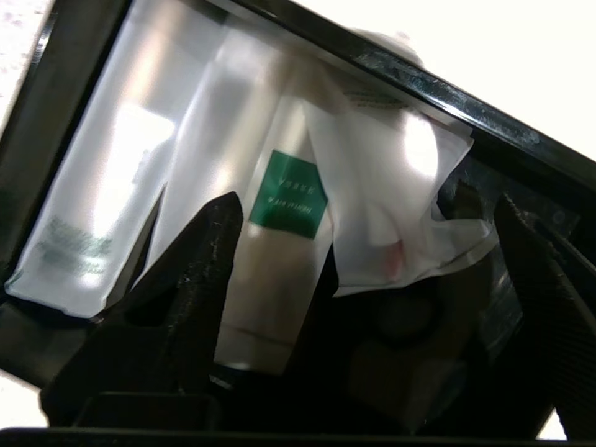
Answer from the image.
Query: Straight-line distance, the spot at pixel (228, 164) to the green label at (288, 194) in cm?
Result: 2.6
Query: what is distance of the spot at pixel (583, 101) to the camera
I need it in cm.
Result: 13.0
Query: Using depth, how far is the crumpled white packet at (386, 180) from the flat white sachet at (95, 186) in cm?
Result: 10.9
